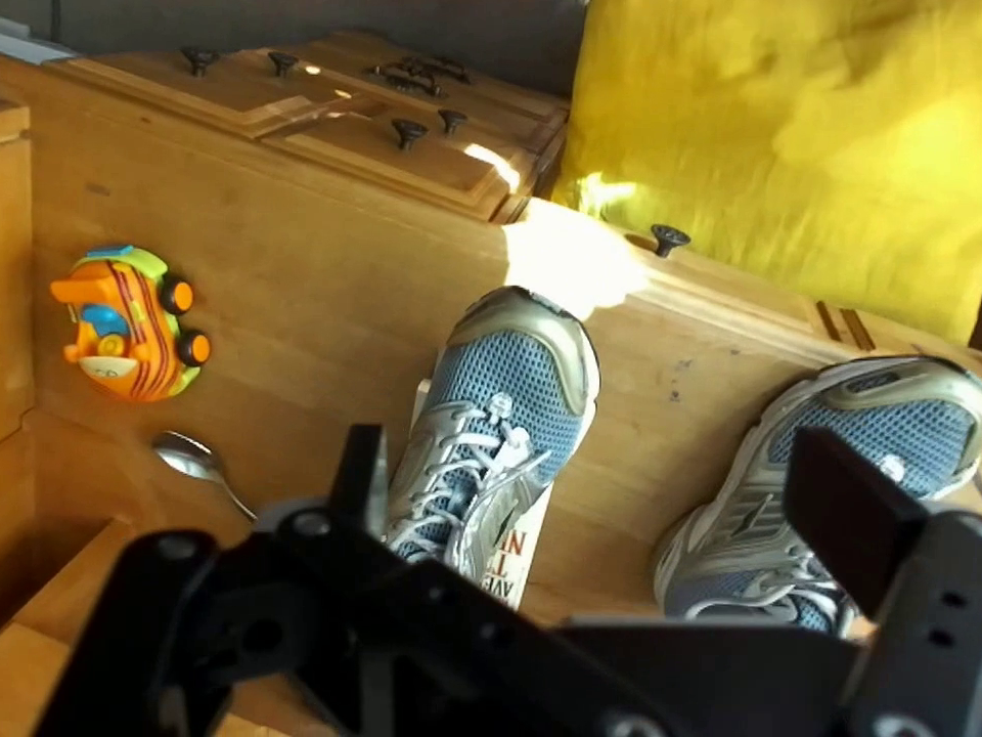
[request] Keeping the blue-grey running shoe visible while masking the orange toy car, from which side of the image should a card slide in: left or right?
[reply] left
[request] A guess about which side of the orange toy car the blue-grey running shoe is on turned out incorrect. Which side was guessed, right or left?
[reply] left
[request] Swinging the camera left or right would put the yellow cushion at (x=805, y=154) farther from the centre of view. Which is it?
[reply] left
